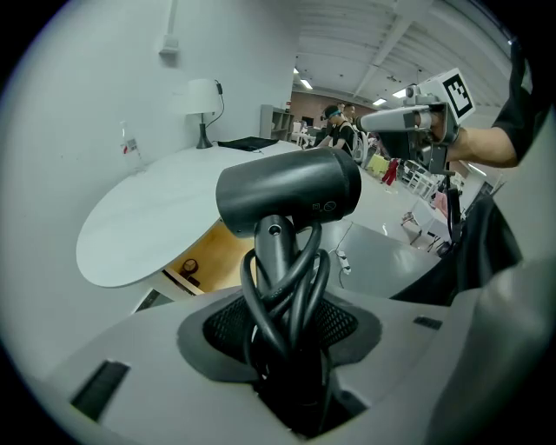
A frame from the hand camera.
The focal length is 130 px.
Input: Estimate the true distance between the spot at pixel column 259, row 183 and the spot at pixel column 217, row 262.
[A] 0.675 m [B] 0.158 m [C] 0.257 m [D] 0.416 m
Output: D
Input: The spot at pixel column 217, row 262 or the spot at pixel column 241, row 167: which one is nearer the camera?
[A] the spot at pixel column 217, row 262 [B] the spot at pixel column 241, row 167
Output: B
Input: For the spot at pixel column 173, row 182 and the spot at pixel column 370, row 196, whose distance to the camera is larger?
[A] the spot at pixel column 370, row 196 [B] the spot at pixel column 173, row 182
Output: A
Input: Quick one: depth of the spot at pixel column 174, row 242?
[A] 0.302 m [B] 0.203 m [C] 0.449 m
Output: B
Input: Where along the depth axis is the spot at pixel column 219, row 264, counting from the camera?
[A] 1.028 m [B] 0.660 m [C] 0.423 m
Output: C
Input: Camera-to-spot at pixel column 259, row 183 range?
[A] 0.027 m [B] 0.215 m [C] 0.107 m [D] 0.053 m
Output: C
